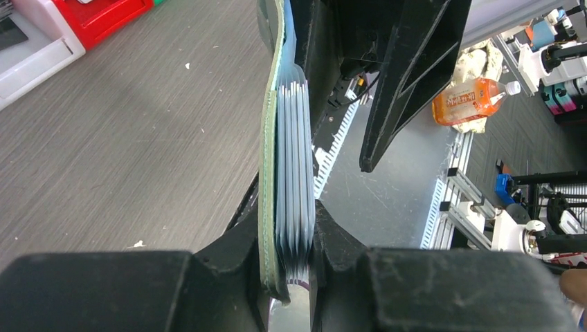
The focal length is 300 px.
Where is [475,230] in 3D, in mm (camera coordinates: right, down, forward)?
(546, 189, 891)

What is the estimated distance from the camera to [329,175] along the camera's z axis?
0.61 metres

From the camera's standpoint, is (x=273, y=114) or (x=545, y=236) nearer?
(x=273, y=114)

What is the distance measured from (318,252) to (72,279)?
0.06 m

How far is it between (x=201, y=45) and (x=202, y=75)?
53mm

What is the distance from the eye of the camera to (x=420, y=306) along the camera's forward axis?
0.103ft

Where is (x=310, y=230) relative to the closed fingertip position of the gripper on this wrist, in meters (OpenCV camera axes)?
(0.008, 0.001, -0.061)

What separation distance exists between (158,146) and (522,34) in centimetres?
160.2

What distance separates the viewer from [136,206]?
1.342 ft

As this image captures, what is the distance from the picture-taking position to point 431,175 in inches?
32.25

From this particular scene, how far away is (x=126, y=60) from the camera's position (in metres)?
0.42

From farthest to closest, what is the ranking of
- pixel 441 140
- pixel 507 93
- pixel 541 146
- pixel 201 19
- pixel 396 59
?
pixel 541 146, pixel 441 140, pixel 507 93, pixel 201 19, pixel 396 59

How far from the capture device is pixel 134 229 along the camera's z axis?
1.327 ft

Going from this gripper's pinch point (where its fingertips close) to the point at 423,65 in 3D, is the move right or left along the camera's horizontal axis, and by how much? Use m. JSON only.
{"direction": "right", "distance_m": 0.068}

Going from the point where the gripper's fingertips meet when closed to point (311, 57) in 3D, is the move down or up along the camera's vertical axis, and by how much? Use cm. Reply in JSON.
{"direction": "up", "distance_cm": 7.2}

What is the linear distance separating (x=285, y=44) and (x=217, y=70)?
42.8cm

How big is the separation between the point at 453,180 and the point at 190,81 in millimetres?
756

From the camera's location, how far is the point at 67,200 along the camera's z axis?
36.8cm

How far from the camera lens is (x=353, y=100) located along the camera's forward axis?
0.63m

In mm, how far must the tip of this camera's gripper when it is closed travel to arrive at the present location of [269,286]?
66

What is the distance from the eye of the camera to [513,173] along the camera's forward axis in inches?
133.86

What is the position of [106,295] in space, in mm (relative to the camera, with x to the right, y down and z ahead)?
(-19, 13, 31)

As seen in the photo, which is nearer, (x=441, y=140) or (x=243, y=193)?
(x=243, y=193)

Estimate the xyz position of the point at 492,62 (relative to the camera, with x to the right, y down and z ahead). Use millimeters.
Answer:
(603, -319, 897)

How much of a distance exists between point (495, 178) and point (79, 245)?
145.03 inches

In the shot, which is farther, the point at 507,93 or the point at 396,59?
the point at 507,93

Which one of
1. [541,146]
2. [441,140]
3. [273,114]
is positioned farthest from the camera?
[541,146]
